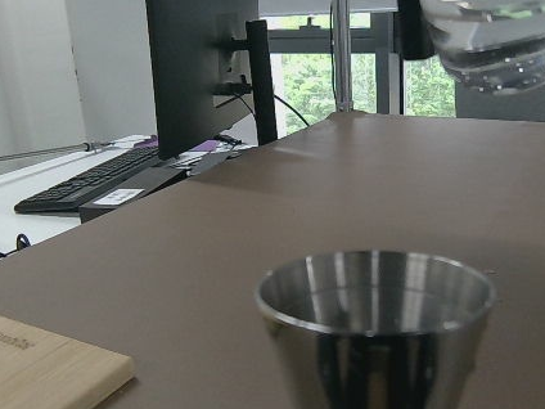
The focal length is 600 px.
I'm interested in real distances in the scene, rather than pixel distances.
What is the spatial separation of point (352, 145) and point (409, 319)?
927mm

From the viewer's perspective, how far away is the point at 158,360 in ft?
1.597

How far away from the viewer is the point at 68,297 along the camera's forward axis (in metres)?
0.606

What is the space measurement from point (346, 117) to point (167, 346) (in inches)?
37.60

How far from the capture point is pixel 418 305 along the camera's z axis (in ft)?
0.632

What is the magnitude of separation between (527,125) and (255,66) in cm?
56.2

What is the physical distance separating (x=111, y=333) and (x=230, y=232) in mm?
235

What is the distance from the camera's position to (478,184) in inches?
32.97

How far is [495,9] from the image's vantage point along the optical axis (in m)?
0.156

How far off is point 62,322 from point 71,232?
240mm

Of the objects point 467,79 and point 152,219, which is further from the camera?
point 152,219

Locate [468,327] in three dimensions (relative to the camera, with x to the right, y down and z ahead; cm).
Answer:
(5.6, 3.5, 16.9)

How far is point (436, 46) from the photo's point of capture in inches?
7.09

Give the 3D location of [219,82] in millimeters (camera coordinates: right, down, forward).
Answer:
(-101, -232, 1144)

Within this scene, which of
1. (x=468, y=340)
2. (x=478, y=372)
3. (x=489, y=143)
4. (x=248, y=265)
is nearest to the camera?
(x=468, y=340)

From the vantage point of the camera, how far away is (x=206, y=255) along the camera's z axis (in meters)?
0.674

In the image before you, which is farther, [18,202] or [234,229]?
[18,202]

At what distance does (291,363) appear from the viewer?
0.160 metres

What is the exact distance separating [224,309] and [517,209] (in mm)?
408

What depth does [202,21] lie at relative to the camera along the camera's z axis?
3.488 ft

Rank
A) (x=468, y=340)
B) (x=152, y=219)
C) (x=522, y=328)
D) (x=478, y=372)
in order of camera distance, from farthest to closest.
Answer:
(x=152, y=219) → (x=522, y=328) → (x=478, y=372) → (x=468, y=340)

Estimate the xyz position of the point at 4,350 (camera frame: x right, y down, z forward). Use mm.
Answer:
(-207, 113, 488)

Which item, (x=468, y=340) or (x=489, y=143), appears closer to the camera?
(x=468, y=340)
